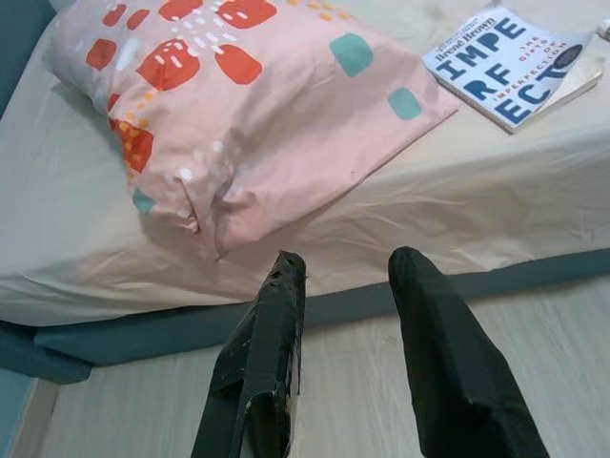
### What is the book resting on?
The bed

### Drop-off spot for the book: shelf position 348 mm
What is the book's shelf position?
348 mm

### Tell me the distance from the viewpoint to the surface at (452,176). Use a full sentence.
The distance from the camera to the surface at (452,176) is 21.3 inches.

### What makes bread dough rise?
Yeast

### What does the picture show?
A robot's or hand-held gripper's dark fingers in front of a bed with a pillow and a book on it.

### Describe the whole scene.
A bed with a pale sheet holds a pink patterned pillow and a paperback book. The bed has a dark teal frame and stands on a light wood-look floor. Two dark gripper fingers reach in from the bottom of the view.

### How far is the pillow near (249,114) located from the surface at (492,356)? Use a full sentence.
The vector from the pillow near (249,114) to the surface at (492,356) has a length of 18.1 inches.

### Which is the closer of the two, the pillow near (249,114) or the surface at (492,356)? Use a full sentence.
For the pillow near (249,114) versus the surface at (492,356), closer to the camera is the surface at (492,356).

